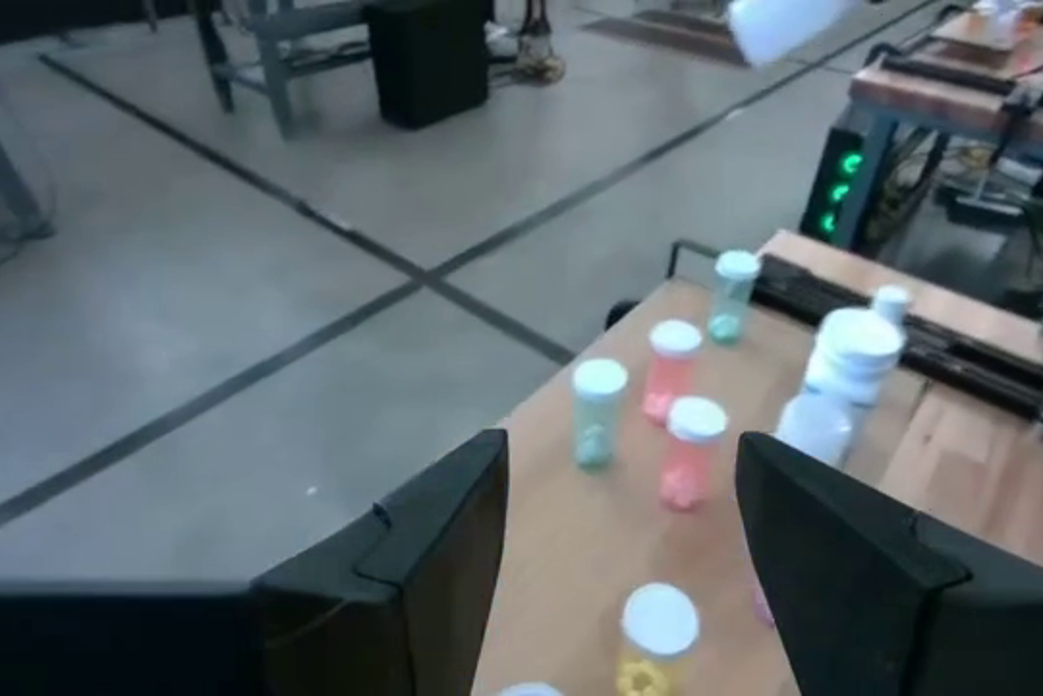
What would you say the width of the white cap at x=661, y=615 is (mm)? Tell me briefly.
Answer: Something like 27 mm.
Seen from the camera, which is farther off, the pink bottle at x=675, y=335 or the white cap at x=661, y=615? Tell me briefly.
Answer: That's the pink bottle.
